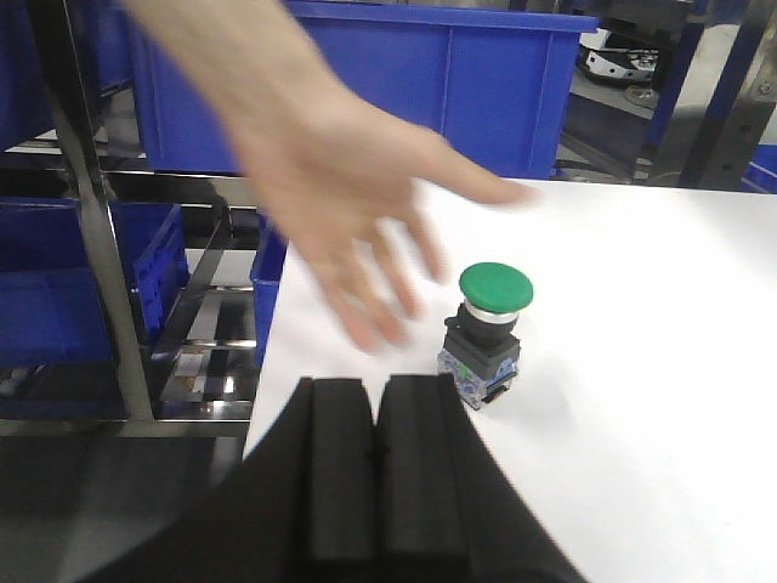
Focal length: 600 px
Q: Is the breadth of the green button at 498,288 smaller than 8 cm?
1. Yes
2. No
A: 1
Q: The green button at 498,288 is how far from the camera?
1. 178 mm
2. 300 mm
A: 2
